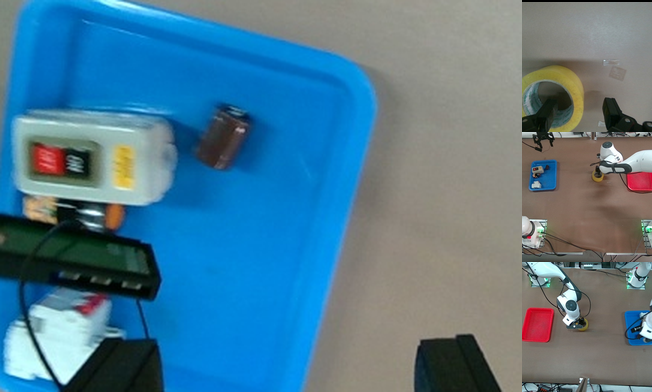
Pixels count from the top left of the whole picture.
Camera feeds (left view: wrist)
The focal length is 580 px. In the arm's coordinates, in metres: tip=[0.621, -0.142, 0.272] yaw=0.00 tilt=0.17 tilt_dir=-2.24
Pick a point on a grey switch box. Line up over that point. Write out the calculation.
Grey switch box: at (89, 155)
Where the gripper would land: (348, 161)
Offset right in the image ~ -0.176 m
Offset up in the image ~ 0.009 m
Image right, in the arm's axes = (cos(yaw), sin(yaw)) = (cos(0.00), sin(0.00)) = (1.000, 0.000)
Image up, in the arm's axes = (-sin(yaw), cos(yaw)) = (0.000, 1.000)
Move = offset right * image right + offset up * image up = -0.176 * (1.000, 0.000) + 0.009 * (0.000, 1.000) = (-0.176, 0.009) m
New position = tip + move = (0.621, -0.142) + (-0.176, 0.009) = (0.445, -0.133) m
Length of the move = sqrt((-0.176)**2 + 0.009**2) = 0.176 m
Lined up already (within 0.02 m)? 0.176 >= 0.02, so no
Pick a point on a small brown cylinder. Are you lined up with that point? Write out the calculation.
Small brown cylinder: at (227, 137)
Where the gripper would land: (348, 161)
Offset right in the image ~ -0.088 m
Offset up in the image ~ 0.015 m
Image right, in the arm's axes = (cos(yaw), sin(yaw)) = (cos(0.00), sin(0.00)) = (1.000, 0.000)
Image up, in the arm's axes = (-sin(yaw), cos(yaw)) = (0.000, 1.000)
Move = offset right * image right + offset up * image up = -0.088 * (1.000, 0.000) + 0.015 * (0.000, 1.000) = (-0.088, 0.015) m
New position = tip + move = (0.621, -0.142) + (-0.088, 0.015) = (0.533, -0.127) m
Length of the move = sqrt((-0.088)**2 + 0.015**2) = 0.089 m
Lined up (within 0.02 m)? 0.089 >= 0.02, so no
